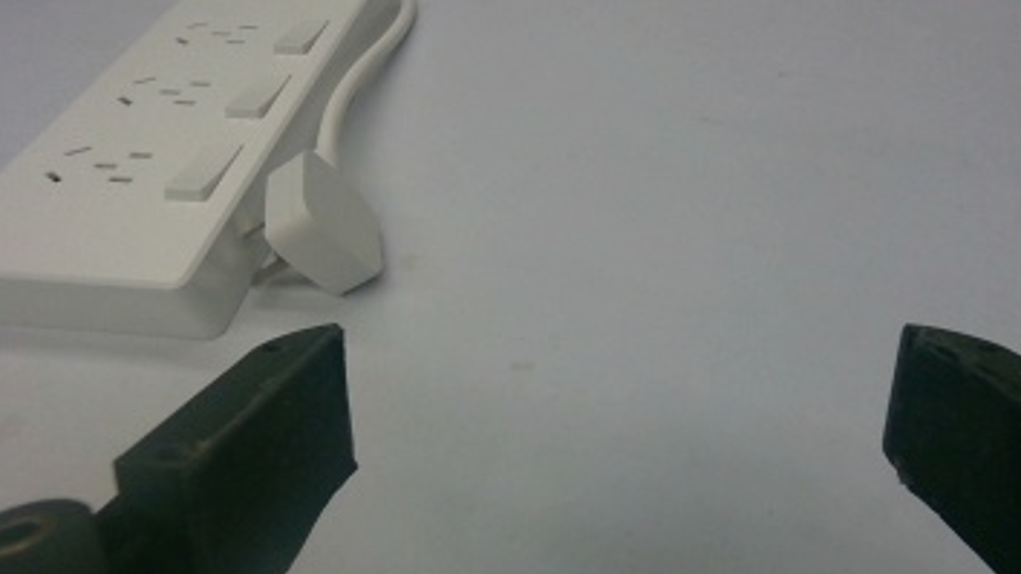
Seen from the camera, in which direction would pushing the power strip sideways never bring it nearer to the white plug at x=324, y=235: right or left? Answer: Left.
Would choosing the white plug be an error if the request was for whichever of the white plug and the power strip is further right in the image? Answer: No.
